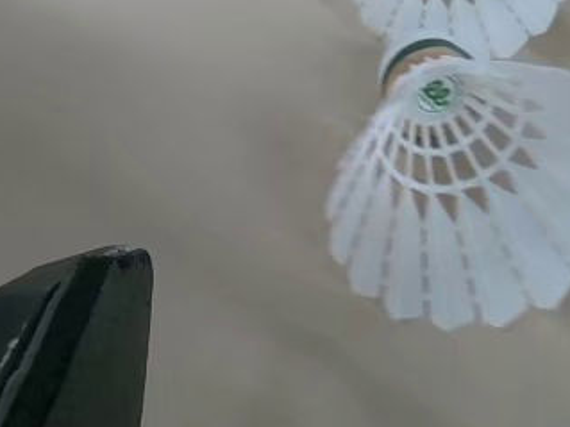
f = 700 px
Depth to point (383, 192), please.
17cm.

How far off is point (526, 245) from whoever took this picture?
16cm.

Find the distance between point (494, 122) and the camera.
17cm.

